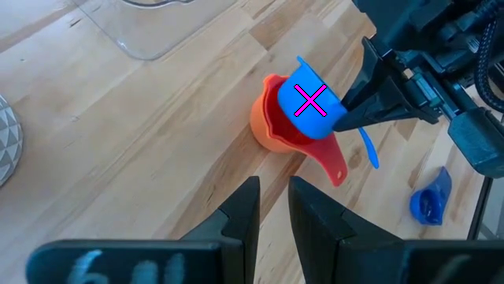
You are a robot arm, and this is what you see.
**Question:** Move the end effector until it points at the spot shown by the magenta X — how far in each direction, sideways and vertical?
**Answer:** 1.6 in right and 0.5 in up

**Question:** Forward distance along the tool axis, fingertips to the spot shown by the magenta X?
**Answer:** about 5.3 in

